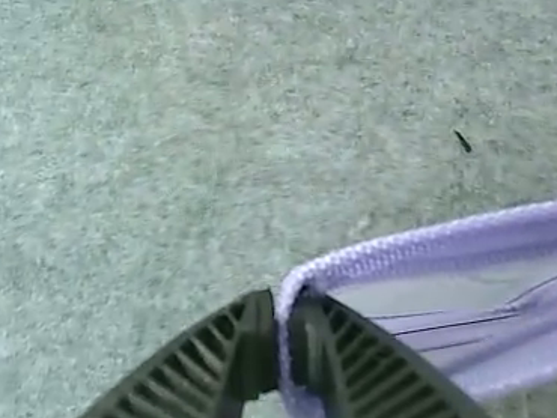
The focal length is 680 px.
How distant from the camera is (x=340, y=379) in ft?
0.341

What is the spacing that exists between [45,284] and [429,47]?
210 millimetres

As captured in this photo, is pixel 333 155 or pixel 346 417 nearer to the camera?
pixel 346 417

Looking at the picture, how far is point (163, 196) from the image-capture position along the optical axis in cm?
32.3

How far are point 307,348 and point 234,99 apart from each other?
22.2 cm

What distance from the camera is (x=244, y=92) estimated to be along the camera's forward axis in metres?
0.328

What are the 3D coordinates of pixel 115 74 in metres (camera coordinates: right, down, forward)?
(-0.078, -0.064, 0.329)

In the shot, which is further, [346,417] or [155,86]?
[155,86]

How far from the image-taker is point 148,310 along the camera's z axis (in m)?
0.312

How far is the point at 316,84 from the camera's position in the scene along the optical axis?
32.6 cm

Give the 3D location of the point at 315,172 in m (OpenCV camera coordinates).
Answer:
(0.017, -0.017, 0.320)

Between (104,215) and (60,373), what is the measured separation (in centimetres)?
7.2

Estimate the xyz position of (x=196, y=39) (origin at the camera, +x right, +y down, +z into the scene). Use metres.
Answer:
(-0.039, -0.082, 0.330)

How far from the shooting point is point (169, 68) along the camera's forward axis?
329 mm

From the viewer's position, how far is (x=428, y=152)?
0.319 metres

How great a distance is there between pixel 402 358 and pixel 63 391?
0.240m

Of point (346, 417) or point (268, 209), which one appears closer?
point (346, 417)

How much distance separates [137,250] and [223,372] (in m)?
0.217

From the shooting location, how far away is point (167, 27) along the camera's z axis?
330 mm

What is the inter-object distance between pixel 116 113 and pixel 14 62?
5.3 cm

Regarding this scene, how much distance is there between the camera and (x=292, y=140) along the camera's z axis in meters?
0.324
